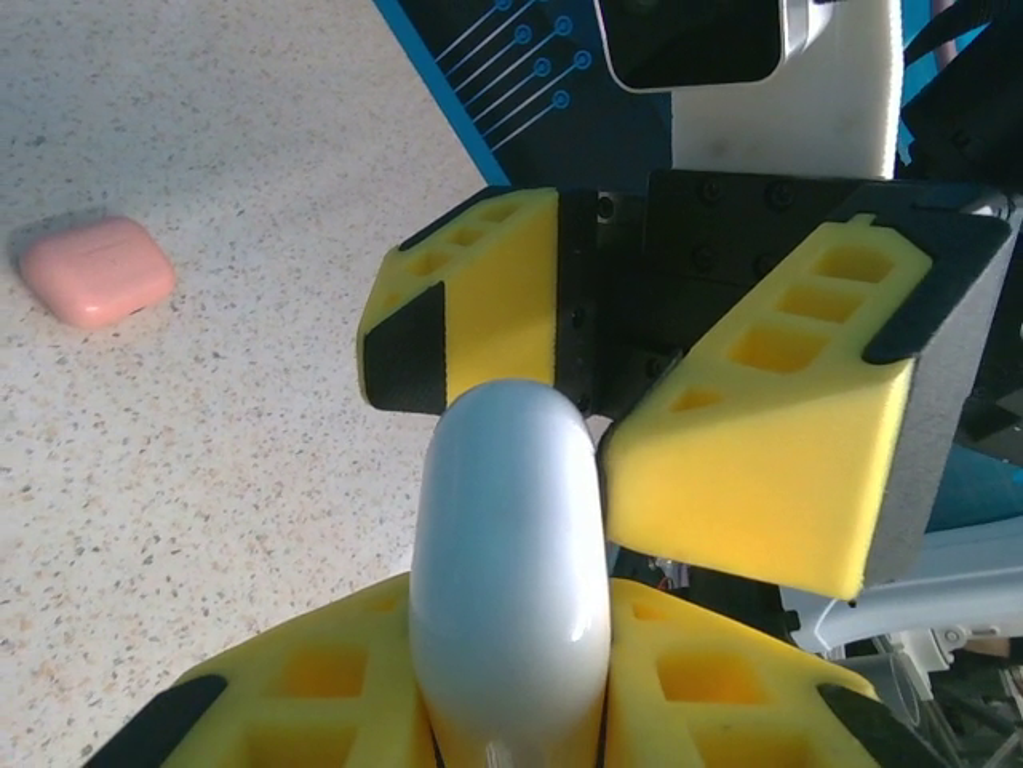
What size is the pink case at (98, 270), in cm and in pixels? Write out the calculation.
Actual size ≈ 5.5 cm
Edges: (40, 300), (154, 242)
Size in pixels = √((154 - 40)² + (300 - 242)²) = 128 px
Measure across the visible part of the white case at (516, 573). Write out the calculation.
Actual size ≈ 1.9 cm
Edges: (411, 573), (606, 573)
Size in pixels = 606 - 411 = 195 px
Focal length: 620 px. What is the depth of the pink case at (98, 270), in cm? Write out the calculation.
Distance from the camera = focal length × actual size / size in pixels = 620 × 5.5 / 128 = 26.6 cm
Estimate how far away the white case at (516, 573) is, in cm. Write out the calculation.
Distance from the camera = focal length × actual size / size in pixels = 620 × 1.9 / 195 = 6.0 cm
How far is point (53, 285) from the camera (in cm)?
26.4
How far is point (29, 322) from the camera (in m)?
0.27
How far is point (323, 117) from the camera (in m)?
0.47
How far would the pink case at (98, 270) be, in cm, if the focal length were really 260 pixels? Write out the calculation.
Distance from the camera = focal length × actual size / size in pixels = 260 × 5.5 / 128 = 11.2 cm
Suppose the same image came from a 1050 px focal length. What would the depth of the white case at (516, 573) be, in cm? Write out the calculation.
Distance from the camera = focal length × actual size / size in pixels = 1050 × 1.9 / 195 = 10.2 cm
